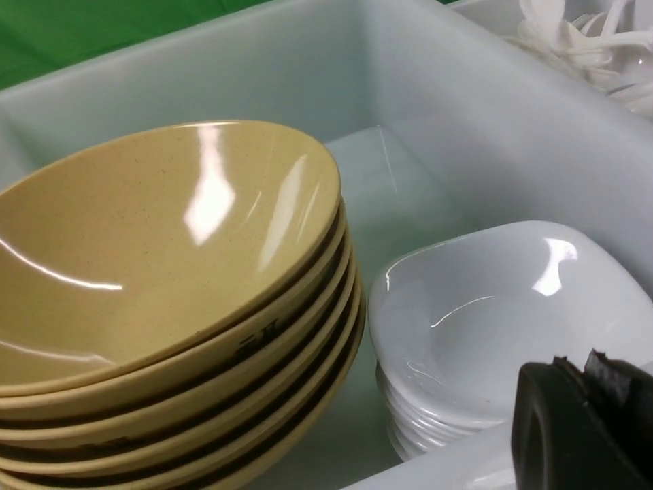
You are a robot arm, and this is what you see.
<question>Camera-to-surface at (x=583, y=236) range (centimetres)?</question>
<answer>33.3 cm</answer>
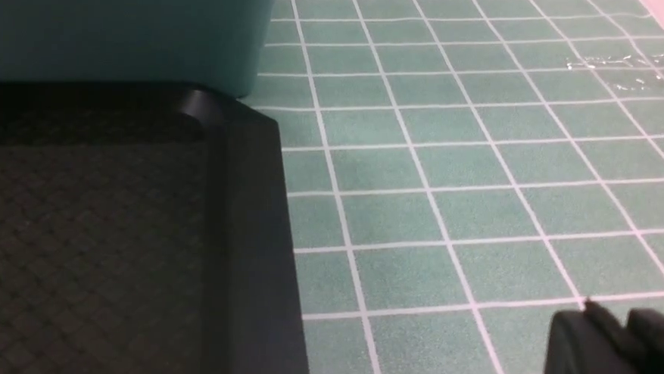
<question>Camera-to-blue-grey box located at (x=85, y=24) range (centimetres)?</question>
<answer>36.9 cm</answer>
